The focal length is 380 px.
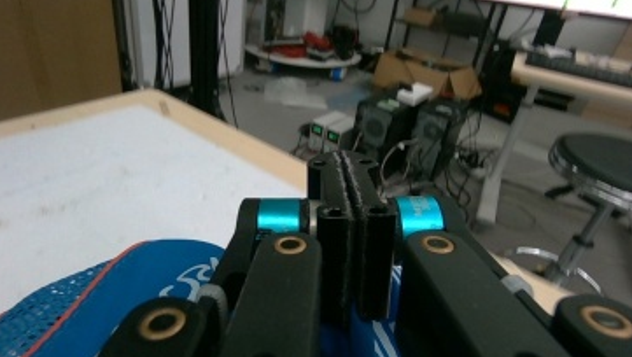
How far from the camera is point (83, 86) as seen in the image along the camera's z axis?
1766 millimetres

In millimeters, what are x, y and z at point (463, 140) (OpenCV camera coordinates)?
(851, -221, 2244)

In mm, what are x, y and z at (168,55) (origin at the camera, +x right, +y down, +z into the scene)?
(-473, -397, 1189)

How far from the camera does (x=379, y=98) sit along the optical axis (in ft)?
5.355

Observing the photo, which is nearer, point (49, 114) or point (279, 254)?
point (279, 254)

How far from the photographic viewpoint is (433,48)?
3.055 meters

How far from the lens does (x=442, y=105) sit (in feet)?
5.641

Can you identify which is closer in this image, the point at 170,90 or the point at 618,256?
the point at 618,256

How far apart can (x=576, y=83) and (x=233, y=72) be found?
181.9 centimetres

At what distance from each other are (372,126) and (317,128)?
328 mm

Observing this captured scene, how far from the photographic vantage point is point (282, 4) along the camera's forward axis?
291.5 cm

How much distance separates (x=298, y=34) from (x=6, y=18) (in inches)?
75.42

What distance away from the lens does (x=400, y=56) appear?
268.0 centimetres

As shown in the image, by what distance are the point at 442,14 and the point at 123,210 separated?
2955 mm

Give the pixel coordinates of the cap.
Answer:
(93, 315)

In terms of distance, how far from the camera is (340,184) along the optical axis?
10.3 centimetres

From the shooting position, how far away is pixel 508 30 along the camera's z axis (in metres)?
2.701

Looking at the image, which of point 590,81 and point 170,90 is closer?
point 590,81
